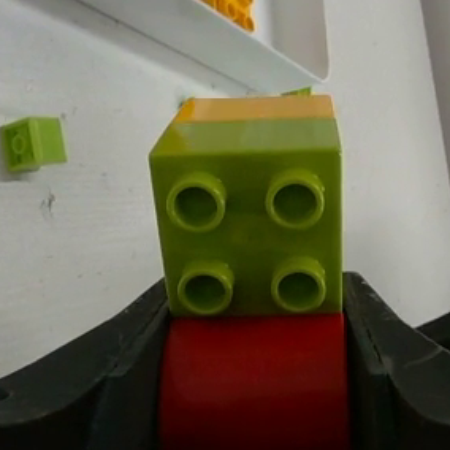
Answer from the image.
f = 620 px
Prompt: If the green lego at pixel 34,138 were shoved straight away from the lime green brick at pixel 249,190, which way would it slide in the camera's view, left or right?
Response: Left

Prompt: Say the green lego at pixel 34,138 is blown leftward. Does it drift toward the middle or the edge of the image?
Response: The edge

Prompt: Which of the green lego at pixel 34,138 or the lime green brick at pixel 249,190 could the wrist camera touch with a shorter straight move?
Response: The lime green brick

